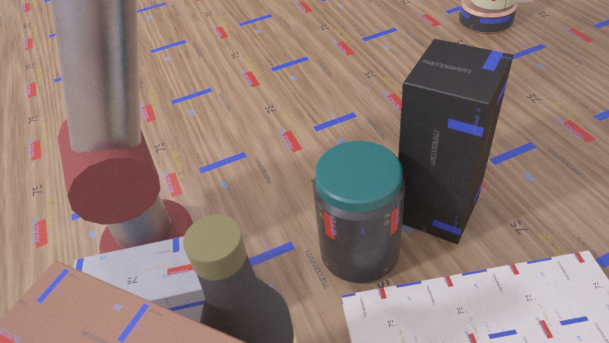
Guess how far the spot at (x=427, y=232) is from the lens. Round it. roughly 52 centimeters
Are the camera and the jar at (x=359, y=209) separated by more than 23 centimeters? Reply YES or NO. YES
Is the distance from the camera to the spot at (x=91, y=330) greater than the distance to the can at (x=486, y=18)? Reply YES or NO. NO
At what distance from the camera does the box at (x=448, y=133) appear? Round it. roughly 42 centimeters
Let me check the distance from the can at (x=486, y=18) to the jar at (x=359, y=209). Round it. roughly 49 centimeters
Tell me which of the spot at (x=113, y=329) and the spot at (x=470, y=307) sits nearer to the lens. the spot at (x=113, y=329)
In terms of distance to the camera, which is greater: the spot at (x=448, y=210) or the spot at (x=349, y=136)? the spot at (x=349, y=136)
